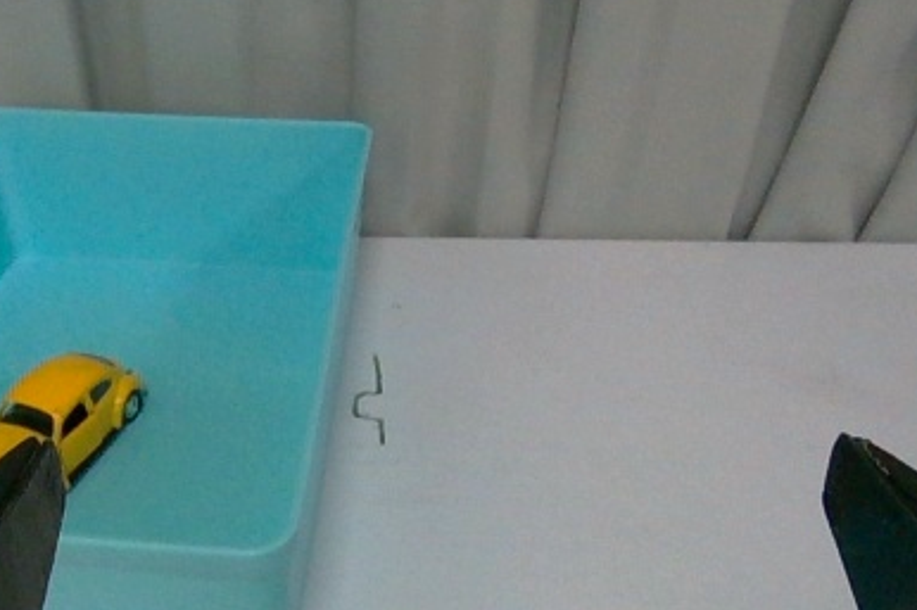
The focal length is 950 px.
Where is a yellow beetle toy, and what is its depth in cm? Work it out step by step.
Position in the image: (55, 411)
Edges: (7, 394), (81, 468)
Span in pixels = sqrt((81 - 7)^2 + (468 - 394)^2) = 105 px
Physical span: about 4.7 cm
Depth = focal length * physical span / span in pixels = 950 * 4.7 / 105 = 42.5 cm
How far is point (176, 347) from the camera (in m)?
0.53
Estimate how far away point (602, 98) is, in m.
0.53
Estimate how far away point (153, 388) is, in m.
0.50
